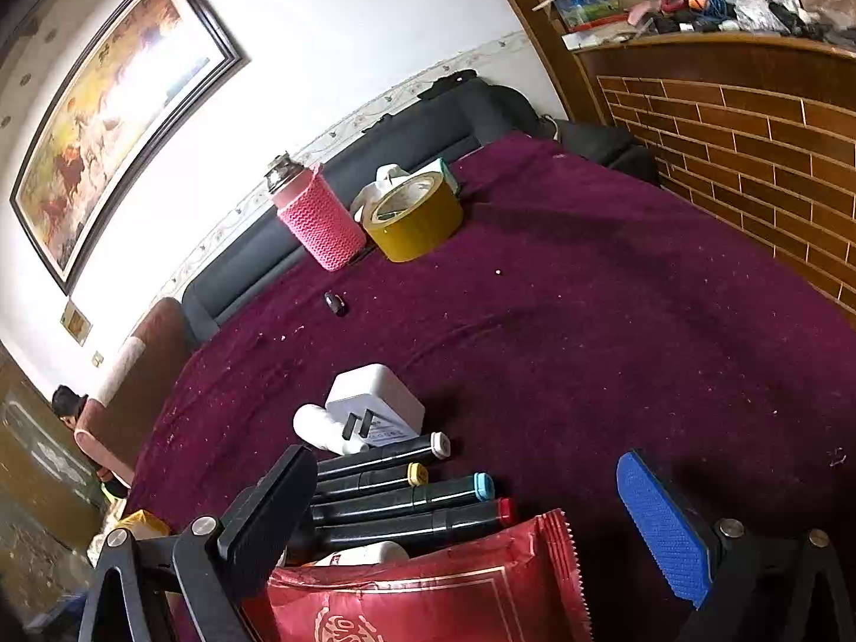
Compared with 220 mm, is the tape roll narrower?
Answer: yes
Against the tape roll, is the red foil pouch down or up in the picture?
Answer: down
To reach where the tape roll sits, must the red foil pouch move closer to the camera or farther from the camera?
Answer: farther
